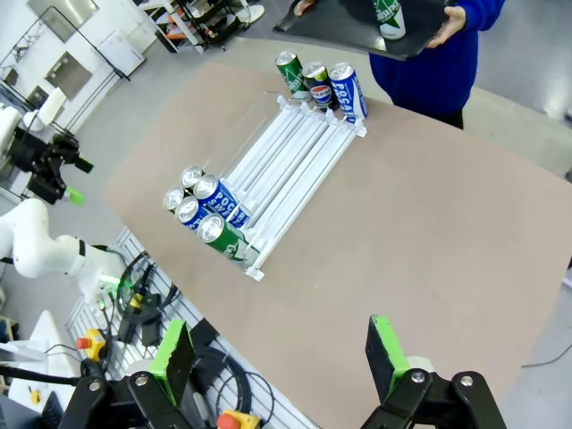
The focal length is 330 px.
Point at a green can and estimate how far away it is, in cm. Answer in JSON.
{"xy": [215, 231], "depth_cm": 50.9}
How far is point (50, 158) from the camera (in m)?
0.43
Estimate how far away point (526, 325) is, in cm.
39.0
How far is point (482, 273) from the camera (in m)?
0.46
